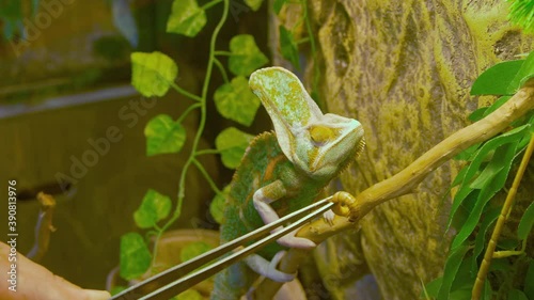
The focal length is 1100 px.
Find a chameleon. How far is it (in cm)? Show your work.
Location: (283, 174)
Endpoints: (236, 298), (309, 95)
Size in pixels = √((309 − 236)² + (298 − 95)²) = 216 px
Real size ≈ 12.9 cm
Distance = focal length × real size / size in pixels = 1100 × 12.9 / 216 = 65.7 cm
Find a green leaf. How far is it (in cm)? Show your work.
Location: (487, 188)
Endpoints: (453, 248), (514, 141)
Size in pixels = √((514 − 453)² + (248 − 141)²) = 123 px
Real size ≈ 6.8 cm
Distance = focal length × real size / size in pixels = 1100 × 6.8 / 123 = 60.8 cm
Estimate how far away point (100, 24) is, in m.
0.750
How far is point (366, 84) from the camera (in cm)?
74.7
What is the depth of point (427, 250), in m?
0.715
